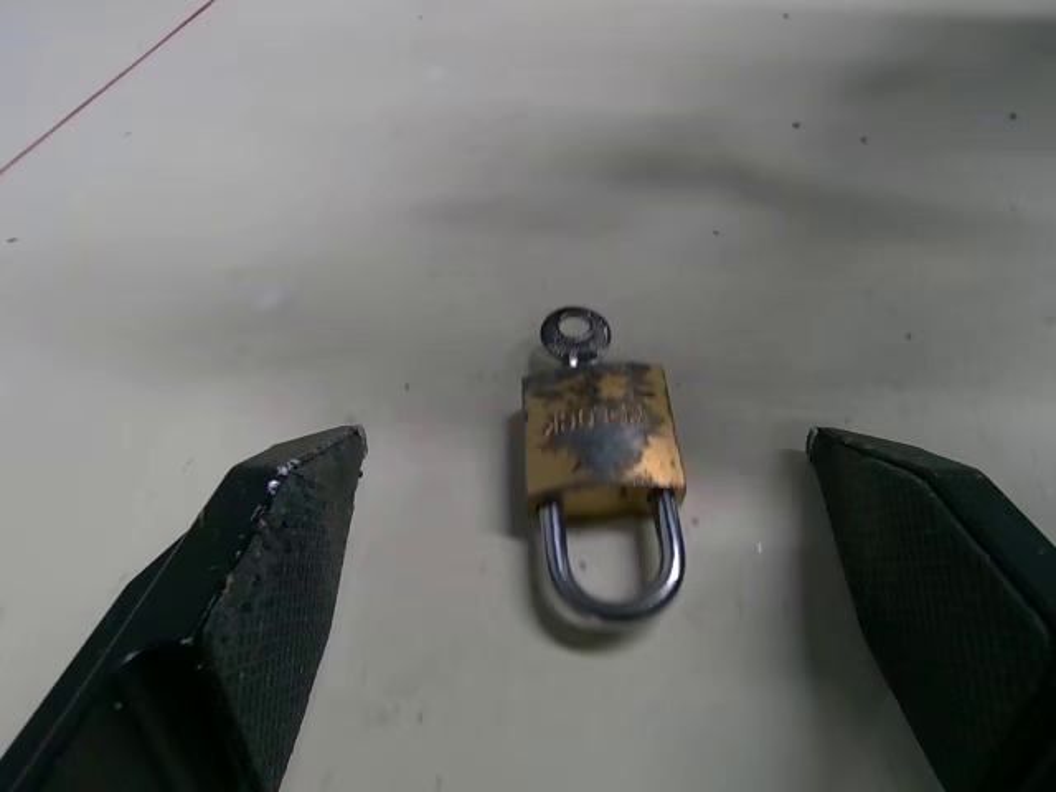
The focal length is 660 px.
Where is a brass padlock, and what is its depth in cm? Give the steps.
Pixel: (599, 421)
Edges: (527, 467), (681, 461)
Apparent size = sqrt((681 - 527)^2 + (467 - 461)^2) = 154 px
True size ≈ 2.1 cm
Depth = focal length * true size / apparent size = 660 * 2.1 / 154 = 9.0 cm
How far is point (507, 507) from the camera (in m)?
0.099
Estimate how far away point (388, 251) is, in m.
0.136
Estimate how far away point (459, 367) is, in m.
0.116
